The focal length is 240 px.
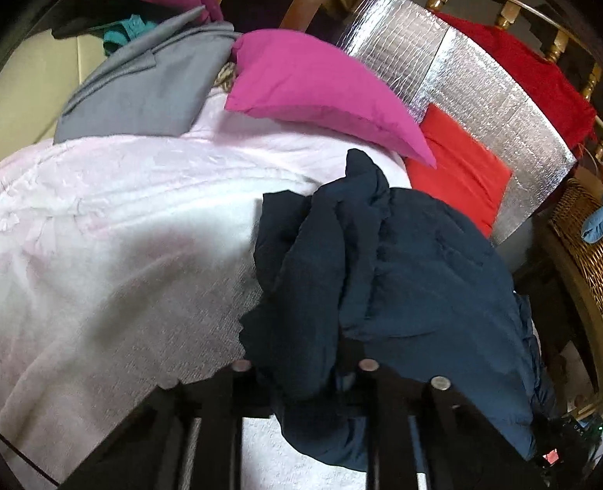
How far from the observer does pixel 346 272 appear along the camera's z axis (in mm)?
157

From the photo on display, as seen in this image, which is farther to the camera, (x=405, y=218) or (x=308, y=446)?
(x=405, y=218)

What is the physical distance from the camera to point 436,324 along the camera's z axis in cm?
15.7

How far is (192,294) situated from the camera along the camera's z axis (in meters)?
0.16

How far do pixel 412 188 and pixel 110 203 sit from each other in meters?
0.66

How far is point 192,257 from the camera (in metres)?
0.18

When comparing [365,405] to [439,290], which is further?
[439,290]

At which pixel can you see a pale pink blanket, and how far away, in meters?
[107,226], 0.159 meters

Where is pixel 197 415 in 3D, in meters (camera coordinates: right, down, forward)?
(-0.038, 0.062, 0.065)

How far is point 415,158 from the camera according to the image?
1.360 feet

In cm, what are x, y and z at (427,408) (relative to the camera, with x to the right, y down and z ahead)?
(4.3, 5.5, 5.9)

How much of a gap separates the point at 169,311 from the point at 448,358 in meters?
0.21

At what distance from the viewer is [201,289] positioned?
0.16 metres

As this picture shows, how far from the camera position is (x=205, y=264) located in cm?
18.0

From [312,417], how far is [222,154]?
0.35m

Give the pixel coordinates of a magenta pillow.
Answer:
[321,90]

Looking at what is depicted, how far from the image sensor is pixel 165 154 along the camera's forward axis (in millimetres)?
273

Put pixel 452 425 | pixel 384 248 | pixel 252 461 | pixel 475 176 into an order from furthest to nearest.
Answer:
pixel 475 176 → pixel 384 248 → pixel 252 461 → pixel 452 425

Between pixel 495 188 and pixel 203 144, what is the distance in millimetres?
895

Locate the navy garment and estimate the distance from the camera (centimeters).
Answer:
[398,265], 18.5 centimeters
